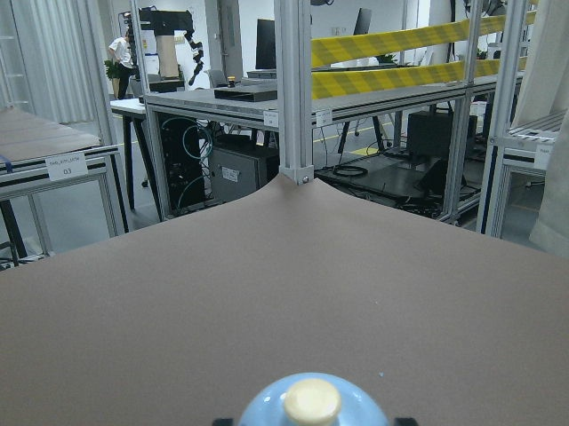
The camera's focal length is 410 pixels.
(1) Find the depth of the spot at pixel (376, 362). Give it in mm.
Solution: Close to 243 mm.
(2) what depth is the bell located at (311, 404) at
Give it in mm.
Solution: Roughly 159 mm.
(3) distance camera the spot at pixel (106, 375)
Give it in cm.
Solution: Somewhere near 24.2 cm.
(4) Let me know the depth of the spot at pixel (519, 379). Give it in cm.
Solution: About 22.7 cm from the camera.
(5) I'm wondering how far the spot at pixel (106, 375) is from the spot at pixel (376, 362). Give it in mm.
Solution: approx 159 mm
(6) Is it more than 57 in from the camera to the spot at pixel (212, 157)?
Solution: Yes.
